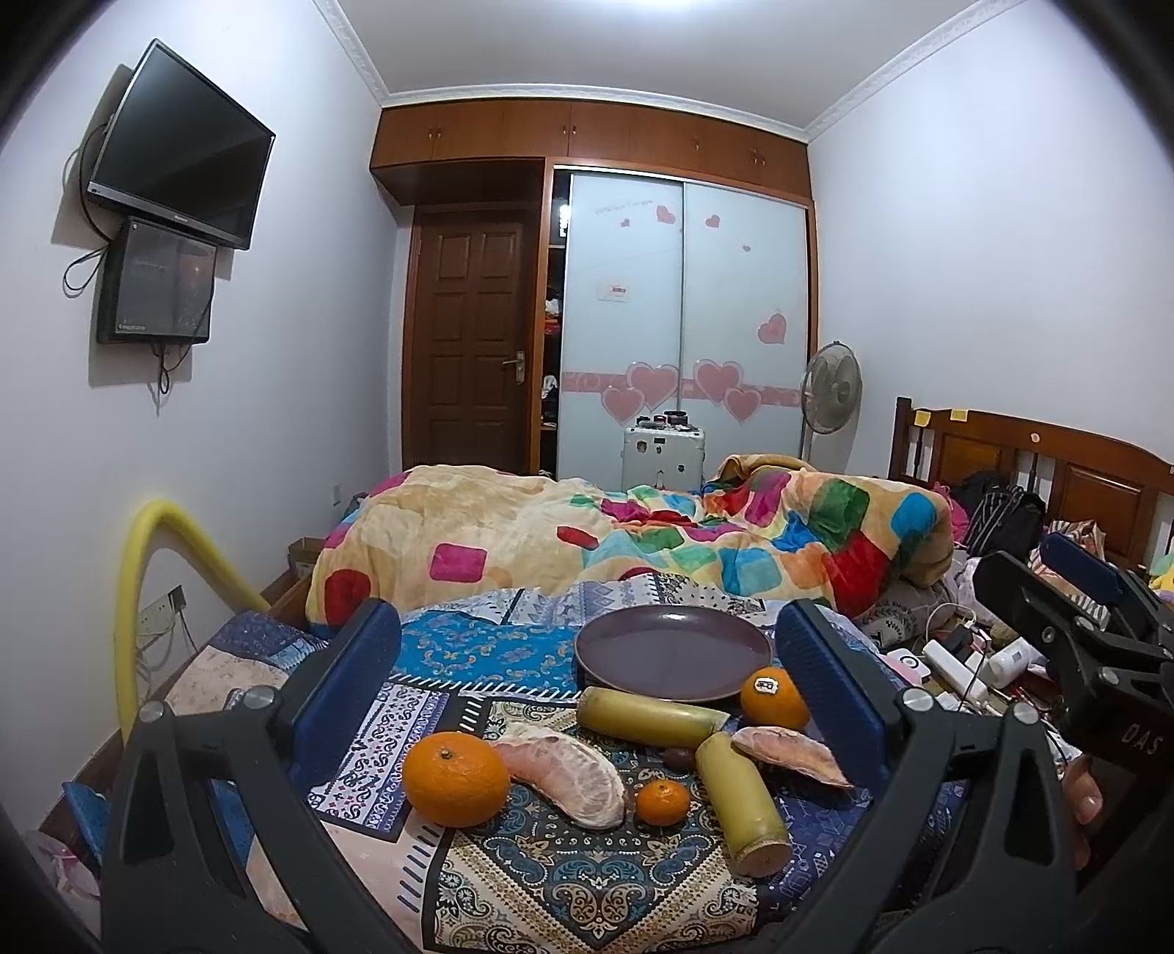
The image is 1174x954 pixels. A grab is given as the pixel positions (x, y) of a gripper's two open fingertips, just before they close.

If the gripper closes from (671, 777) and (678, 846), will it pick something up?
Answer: Yes

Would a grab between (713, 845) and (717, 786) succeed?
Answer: No

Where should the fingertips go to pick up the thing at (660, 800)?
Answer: [[655, 778], [680, 841]]

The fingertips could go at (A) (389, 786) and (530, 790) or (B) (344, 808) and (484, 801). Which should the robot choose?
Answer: A

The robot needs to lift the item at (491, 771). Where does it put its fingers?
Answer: [[389, 794], [525, 776]]

